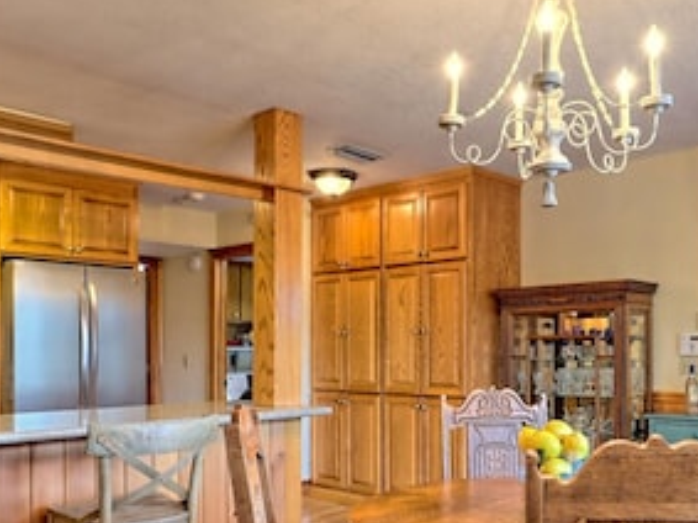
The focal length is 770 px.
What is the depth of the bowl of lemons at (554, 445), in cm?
224.6
